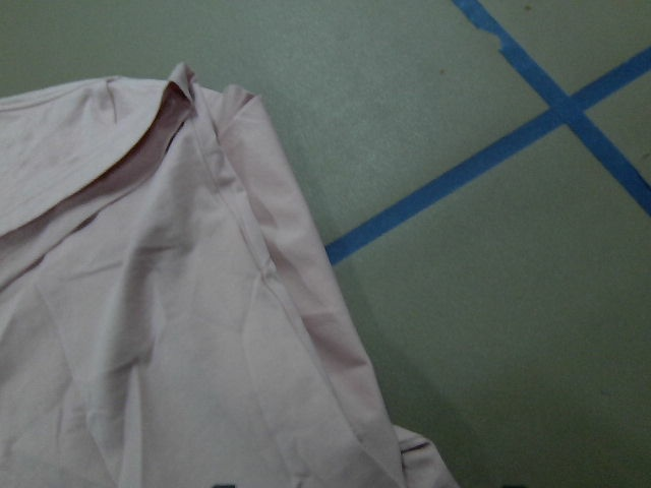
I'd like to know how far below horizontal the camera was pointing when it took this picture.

~70 degrees.

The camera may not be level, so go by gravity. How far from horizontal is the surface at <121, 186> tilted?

~8 degrees.

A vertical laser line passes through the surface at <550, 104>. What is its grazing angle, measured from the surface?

~90 degrees.

